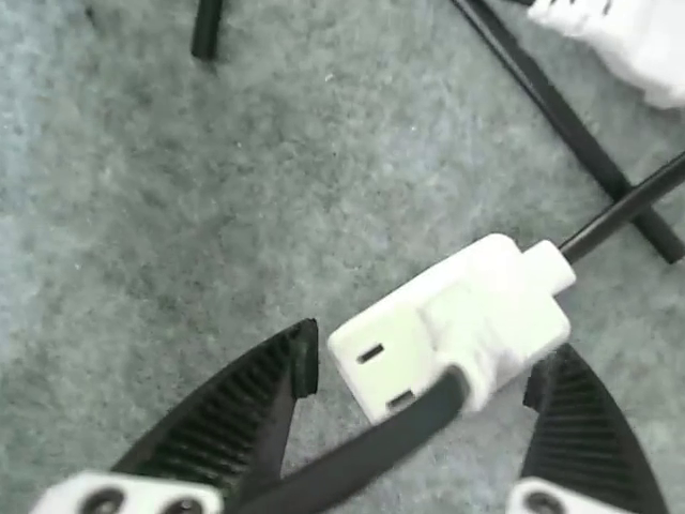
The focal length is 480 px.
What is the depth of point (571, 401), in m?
0.099
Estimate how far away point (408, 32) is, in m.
0.112
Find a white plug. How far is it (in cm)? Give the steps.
Pixel: (426, 329)
Edges: (357, 401), (569, 265)
Apparent size = √((569 − 357)² + (401 − 265)²) = 252 px
True size ≈ 5.7 cm
Depth = focal length × true size / apparent size = 480 × 5.7 / 252 = 10.9 cm
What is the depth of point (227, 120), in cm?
11.9
